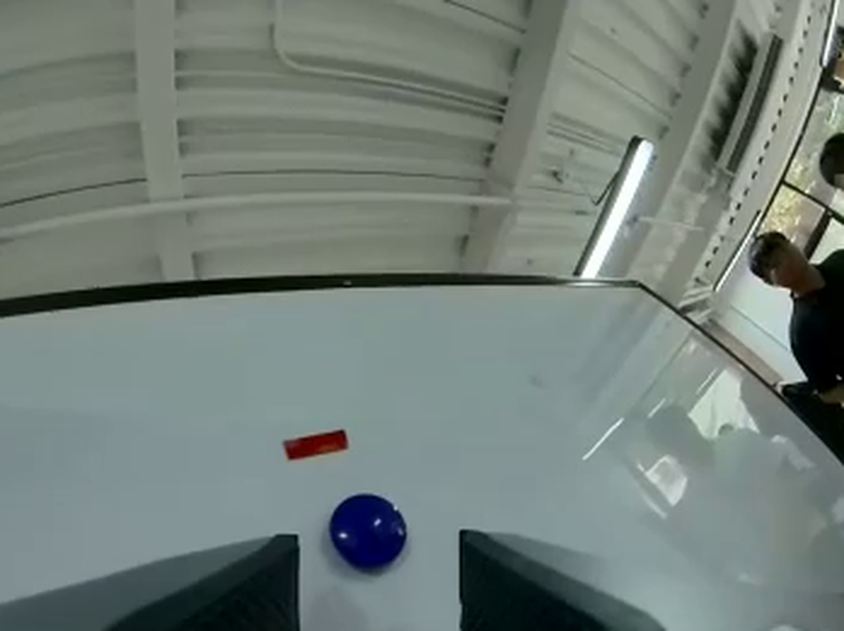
A gripper closing on the blue magnet at (366, 533) needs an opening of about 0.03 m.
The segment joining the flat paper at (315, 446) and the blue magnet at (366, 533) has a length of 0.05 m.
